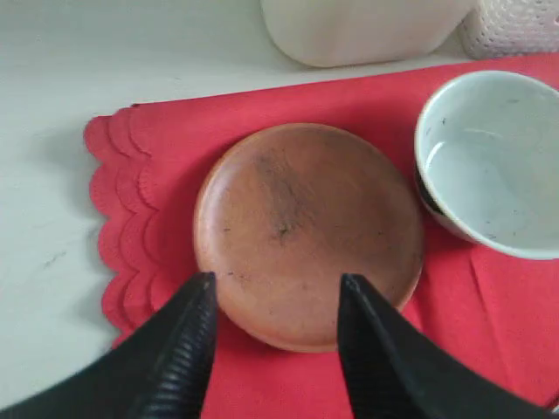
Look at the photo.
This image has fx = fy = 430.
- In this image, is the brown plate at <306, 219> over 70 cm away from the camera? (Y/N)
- N
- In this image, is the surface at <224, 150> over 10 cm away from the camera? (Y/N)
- Y
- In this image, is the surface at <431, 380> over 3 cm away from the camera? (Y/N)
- Y
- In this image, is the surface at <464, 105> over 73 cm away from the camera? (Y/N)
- N
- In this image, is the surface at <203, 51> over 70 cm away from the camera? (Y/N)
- N
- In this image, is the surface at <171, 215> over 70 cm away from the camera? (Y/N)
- N
